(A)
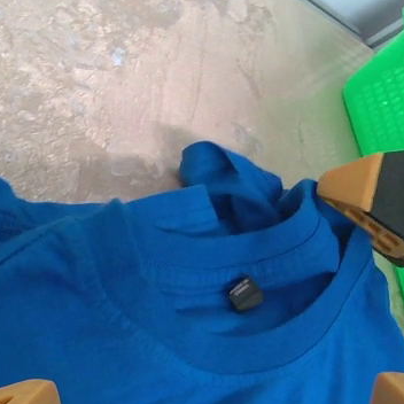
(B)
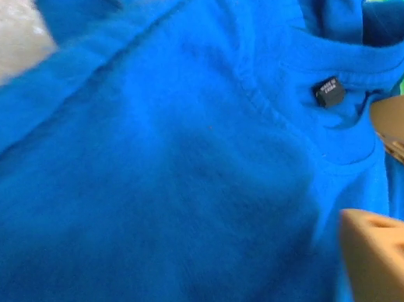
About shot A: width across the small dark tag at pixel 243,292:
1.6 cm
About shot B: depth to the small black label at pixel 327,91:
15.3 cm
